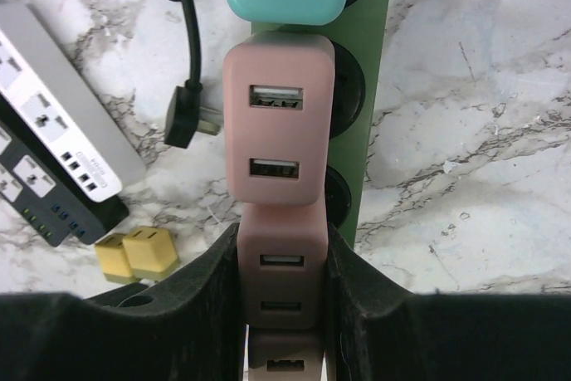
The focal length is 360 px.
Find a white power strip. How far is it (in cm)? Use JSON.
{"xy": [12, 49], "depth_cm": 25.4}
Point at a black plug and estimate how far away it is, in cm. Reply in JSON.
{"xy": [184, 123], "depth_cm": 23.9}
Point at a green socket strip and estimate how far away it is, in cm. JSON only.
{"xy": [355, 30], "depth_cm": 14.0}
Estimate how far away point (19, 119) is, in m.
0.300
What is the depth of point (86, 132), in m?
0.279
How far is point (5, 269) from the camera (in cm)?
49.9
